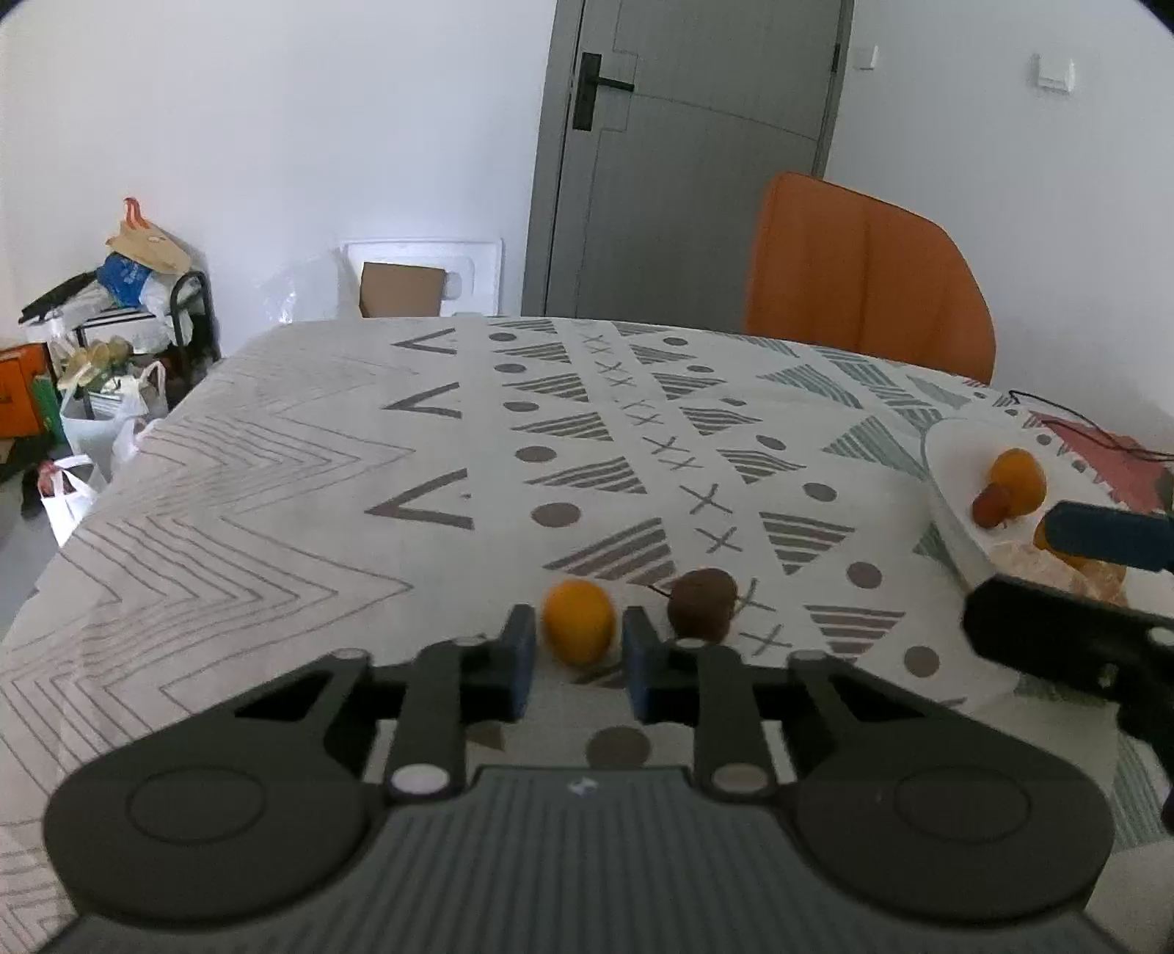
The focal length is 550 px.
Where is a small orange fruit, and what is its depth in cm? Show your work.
Position in the image: (578, 621)
Endpoints: (579, 579), (579, 671)
Size in pixels = 671 - 579 = 92 px
True size ~ 2.8 cm
Distance = focal length * true size / size in pixels = 550 * 2.8 / 92 = 16.7 cm
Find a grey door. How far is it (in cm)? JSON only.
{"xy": [690, 154], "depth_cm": 134.6}
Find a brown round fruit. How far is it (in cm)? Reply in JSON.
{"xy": [703, 603], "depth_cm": 16.9}
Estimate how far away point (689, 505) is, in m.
0.225
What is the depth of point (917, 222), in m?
0.668
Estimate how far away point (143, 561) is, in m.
0.162
